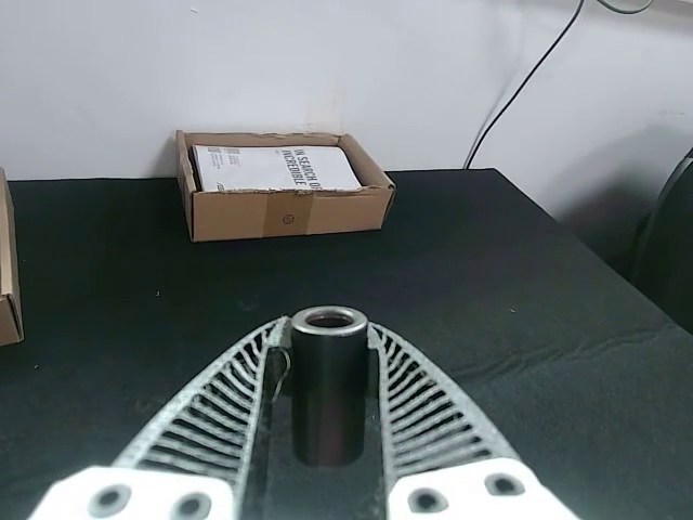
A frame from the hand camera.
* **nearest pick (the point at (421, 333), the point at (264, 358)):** The point at (264, 358).
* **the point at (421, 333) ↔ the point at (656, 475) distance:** 18.2cm.
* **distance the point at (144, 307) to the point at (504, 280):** 32.0cm.
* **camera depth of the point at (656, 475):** 32.9cm.
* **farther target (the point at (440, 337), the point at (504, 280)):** The point at (504, 280).
